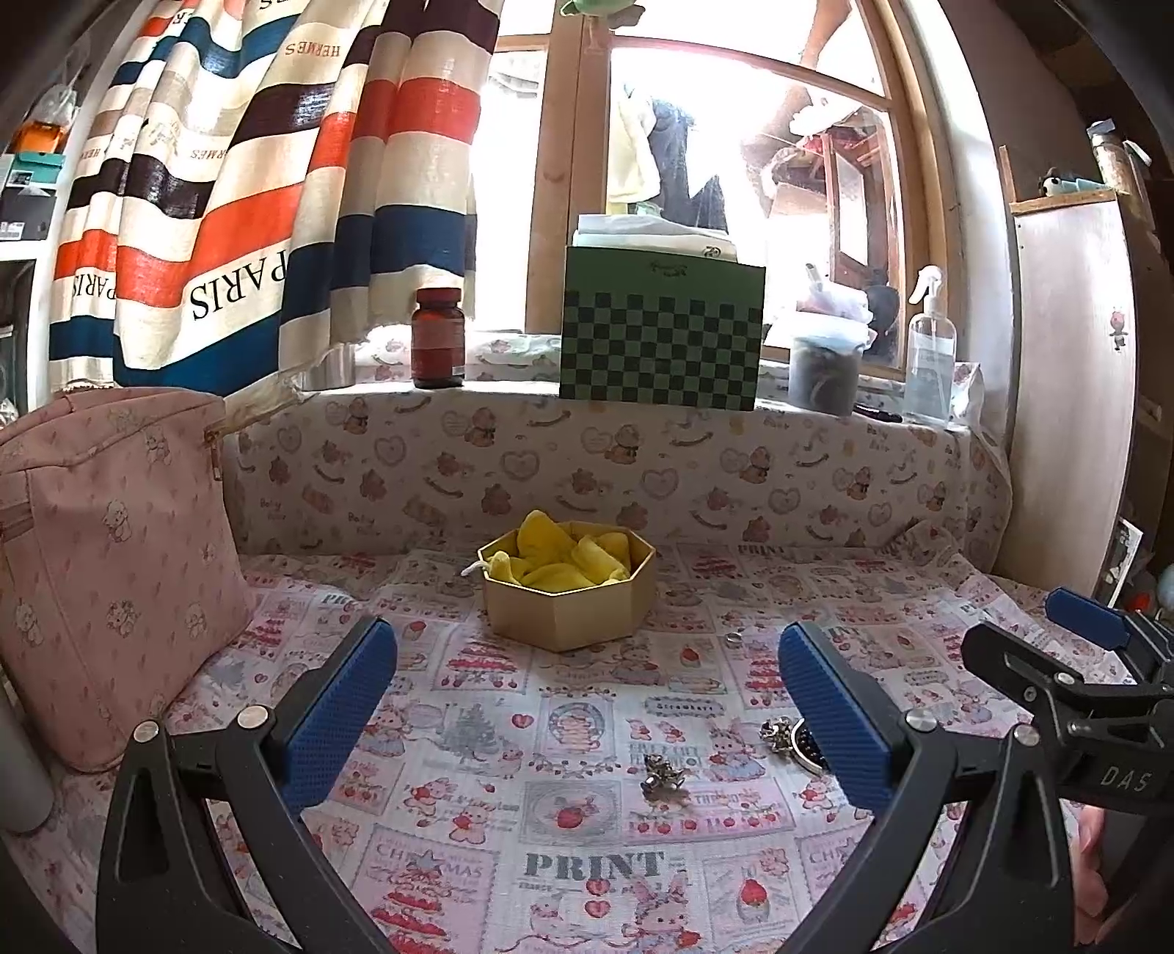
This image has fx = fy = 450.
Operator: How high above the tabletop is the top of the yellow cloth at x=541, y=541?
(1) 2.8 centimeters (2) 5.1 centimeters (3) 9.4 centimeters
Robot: 2
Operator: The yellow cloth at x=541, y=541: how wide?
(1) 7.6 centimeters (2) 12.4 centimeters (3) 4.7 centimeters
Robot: 3
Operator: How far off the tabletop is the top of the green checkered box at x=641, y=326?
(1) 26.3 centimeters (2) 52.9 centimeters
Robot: 1
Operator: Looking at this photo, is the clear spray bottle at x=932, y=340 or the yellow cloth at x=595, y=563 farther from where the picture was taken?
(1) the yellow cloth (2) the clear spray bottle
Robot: 2
